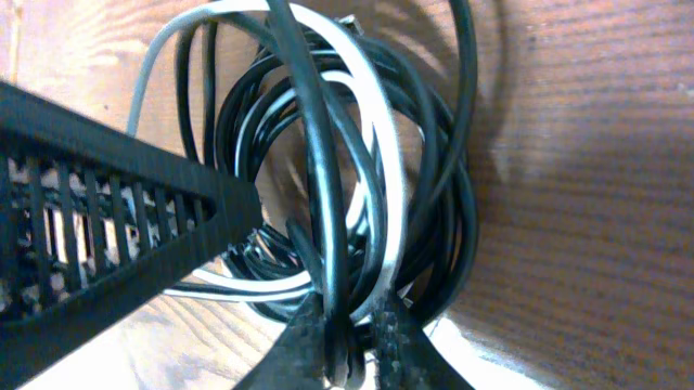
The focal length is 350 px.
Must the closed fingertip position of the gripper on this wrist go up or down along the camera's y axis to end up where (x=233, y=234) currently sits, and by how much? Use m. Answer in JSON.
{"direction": "up", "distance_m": 0.022}

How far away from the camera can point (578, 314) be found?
0.292 feet

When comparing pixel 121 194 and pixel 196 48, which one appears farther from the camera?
pixel 196 48

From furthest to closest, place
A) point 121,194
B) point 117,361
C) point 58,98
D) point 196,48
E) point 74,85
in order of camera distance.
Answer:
point 58,98 → point 74,85 → point 117,361 → point 196,48 → point 121,194

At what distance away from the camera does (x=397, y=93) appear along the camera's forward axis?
0.361ft

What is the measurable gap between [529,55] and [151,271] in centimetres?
11.5

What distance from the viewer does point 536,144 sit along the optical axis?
0.315 feet

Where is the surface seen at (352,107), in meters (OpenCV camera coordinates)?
(0.003, -0.032, 0.130)

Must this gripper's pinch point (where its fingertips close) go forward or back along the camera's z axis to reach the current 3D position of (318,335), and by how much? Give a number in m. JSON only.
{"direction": "back", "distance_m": 0.025}

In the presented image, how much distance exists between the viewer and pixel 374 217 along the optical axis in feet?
0.306

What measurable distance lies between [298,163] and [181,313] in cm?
13.2

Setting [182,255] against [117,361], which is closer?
[182,255]

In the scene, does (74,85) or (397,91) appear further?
(74,85)

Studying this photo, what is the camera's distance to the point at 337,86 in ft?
0.397

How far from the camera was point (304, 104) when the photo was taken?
0.278ft

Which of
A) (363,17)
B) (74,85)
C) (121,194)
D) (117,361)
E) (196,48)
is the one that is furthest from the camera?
(74,85)

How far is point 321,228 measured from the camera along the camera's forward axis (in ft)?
0.279

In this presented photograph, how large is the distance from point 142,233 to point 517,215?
9.9 centimetres

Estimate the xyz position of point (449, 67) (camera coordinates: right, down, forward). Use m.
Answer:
(0.034, -0.040, 0.112)

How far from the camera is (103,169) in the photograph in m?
0.081

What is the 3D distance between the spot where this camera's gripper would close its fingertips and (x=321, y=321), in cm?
2.0

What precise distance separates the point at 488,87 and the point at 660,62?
0.126ft

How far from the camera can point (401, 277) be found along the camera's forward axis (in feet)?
0.343

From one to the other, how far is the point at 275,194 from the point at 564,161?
0.375ft

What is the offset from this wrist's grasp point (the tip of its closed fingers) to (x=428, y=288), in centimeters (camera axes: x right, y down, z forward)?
(2.5, -0.7, 0.9)

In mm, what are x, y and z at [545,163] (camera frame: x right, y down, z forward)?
(55, -8, 95)

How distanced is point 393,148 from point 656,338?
7.5 centimetres
